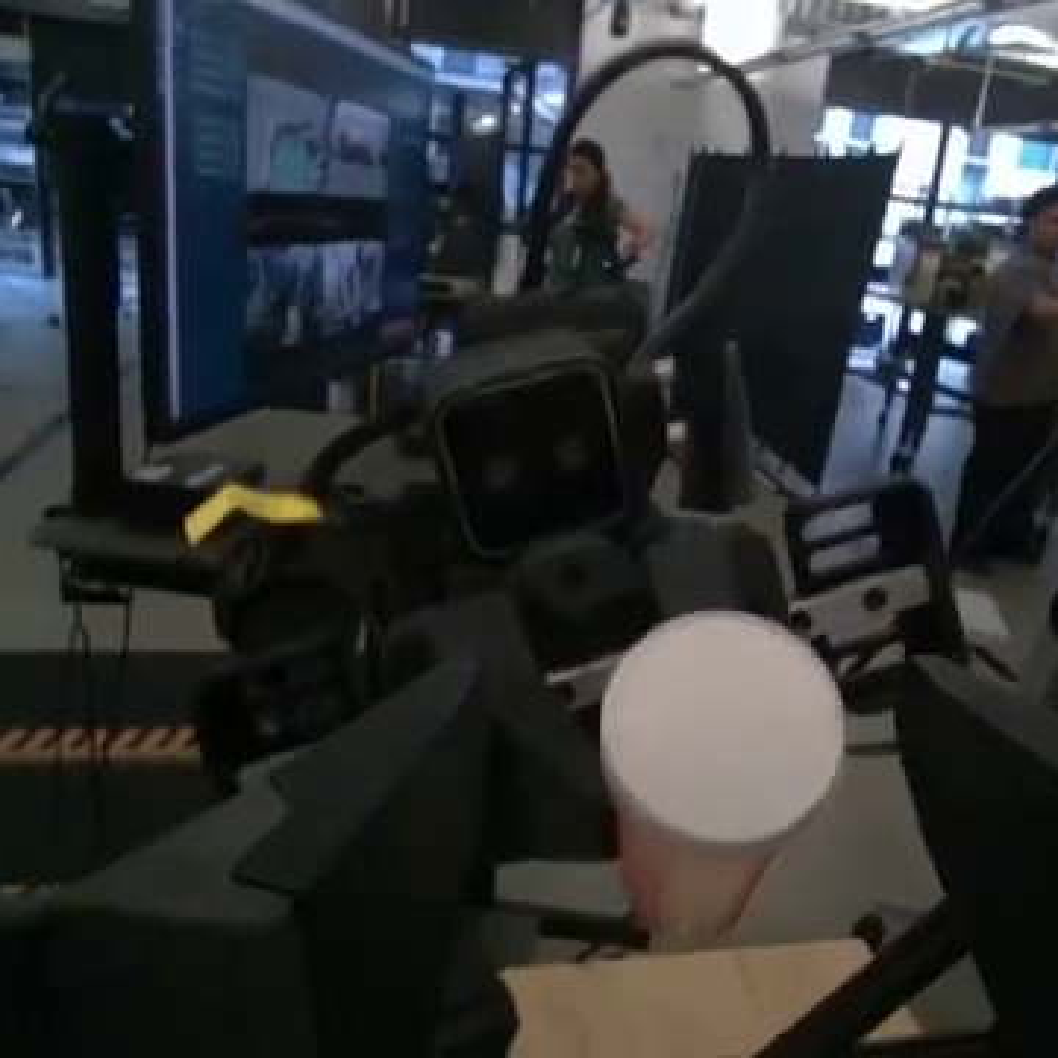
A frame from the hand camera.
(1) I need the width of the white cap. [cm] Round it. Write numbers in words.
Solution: two centimetres
